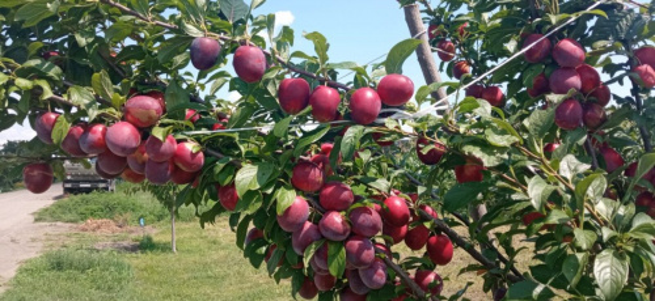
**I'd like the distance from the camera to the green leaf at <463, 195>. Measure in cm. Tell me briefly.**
The distance between the lens and the green leaf at <463, 195> is 105.7 cm.

